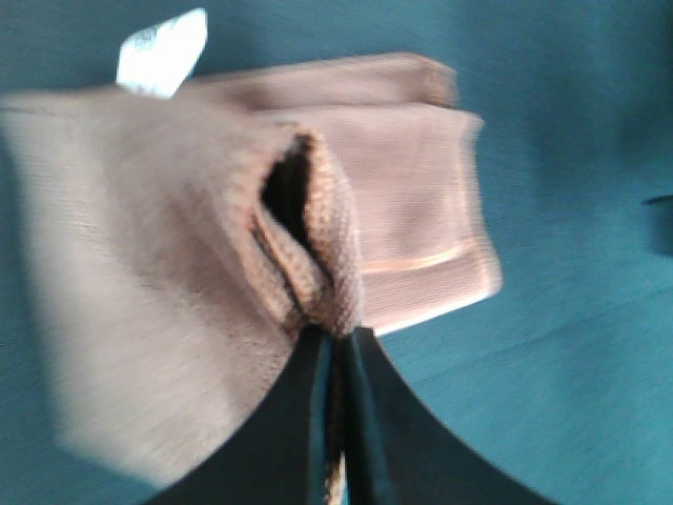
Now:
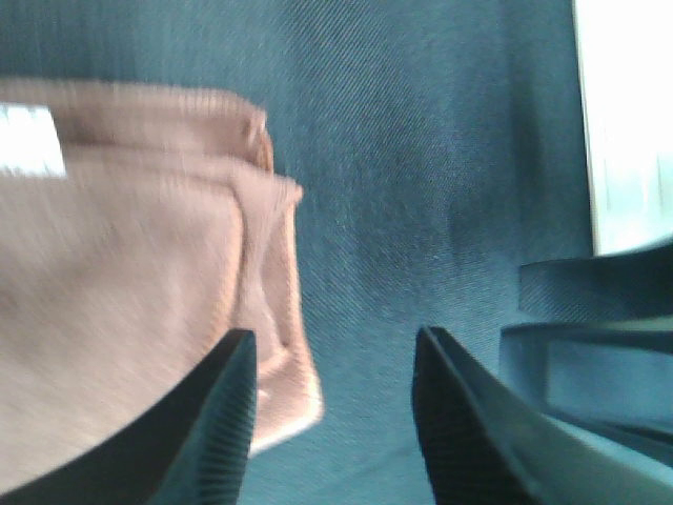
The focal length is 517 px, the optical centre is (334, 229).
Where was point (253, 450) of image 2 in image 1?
[440, 316]
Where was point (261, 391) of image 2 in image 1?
[443, 272]
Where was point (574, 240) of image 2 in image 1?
out of view
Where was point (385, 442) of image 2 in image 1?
[548, 321]
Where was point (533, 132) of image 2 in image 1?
out of view
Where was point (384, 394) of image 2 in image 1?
[546, 281]
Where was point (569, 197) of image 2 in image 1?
out of view
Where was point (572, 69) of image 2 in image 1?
out of view
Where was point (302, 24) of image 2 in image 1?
out of view
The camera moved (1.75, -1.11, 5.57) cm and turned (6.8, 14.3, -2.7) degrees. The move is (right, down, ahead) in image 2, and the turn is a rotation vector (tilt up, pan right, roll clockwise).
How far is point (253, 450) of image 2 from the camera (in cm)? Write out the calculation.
In image 1: (440, 316)
Lens distortion: small
Corrected for the turn = (440, 316) rotated by (-6.8, -14.3, 2.7) degrees = (305, 381)
Shift in y = 381 - 450 = -69 px
Pixels from centre = 381 - 229 = 152 px
Depth = (focal length × move down - pixels from centre × move ahead) / shift = (517 × (-1.11) - 152 × 5.57) / (-69) = (-573.87 - 846.64) / (-69) = -1420.51 / (-69) = 20.6 cm
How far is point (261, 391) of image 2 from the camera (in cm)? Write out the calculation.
In image 1: (443, 272)
Lens distortion: small
Corrected for the turn = (443, 272) rotated by (-6.8, -14.3, 2.7) degrees = (309, 336)
Shift in y = 336 - 391 = -55 px
Pixels from centre = 336 - 229 = 107 px
Depth = (focal length × move down - pixels from centre × move ahead) / shift = (517 × (-1.11) - 107 × 5.57) / (-55) = (-573.87 - 595.99) / (-55) = -1169.86 / (-55) = 21.3 cm
